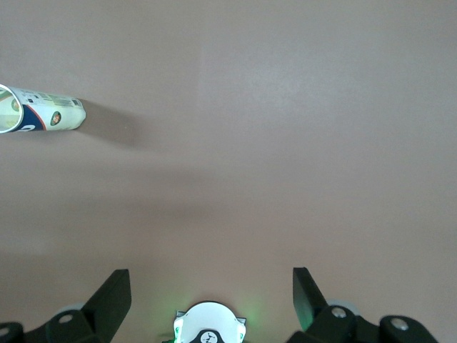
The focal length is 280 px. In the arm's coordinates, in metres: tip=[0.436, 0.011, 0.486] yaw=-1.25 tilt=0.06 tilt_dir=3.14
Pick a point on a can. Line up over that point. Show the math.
Can: at (27, 110)
Spot straight below the gripper: (227, 161)
Error right in the picture ≈ -0.316 m
Error up in the picture ≈ 0.114 m
Picture right, in the arm's axes = (cos(yaw), sin(yaw)) = (cos(-1.25), sin(-1.25)) = (0.315, -0.949)
Picture up, in the arm's axes = (-sin(yaw), cos(yaw)) = (0.949, 0.315)
Move = error right × picture right + error up × picture up = -0.316 × (0.315, -0.949) + 0.114 × (0.949, 0.315) = (0.009, 0.336) m
New position = tip + move = (0.436, 0.011) + (0.009, 0.336) = (0.445, 0.347) m
Distance to move = √(0.009² + 0.336²) = 0.336 m
Lined up before the move (within 0.02 m)? 0.336 ≥ 0.02, so no
